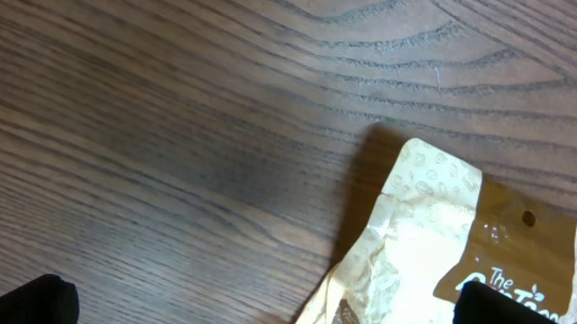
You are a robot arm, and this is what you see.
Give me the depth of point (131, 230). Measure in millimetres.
Its depth is about 205 mm.
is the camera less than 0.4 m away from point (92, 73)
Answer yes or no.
yes
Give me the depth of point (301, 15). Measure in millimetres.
It's 182 mm away.
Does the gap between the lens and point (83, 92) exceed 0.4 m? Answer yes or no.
no
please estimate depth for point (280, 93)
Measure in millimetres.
191 mm, roughly.
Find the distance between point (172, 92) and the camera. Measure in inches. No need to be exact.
About 7 in.
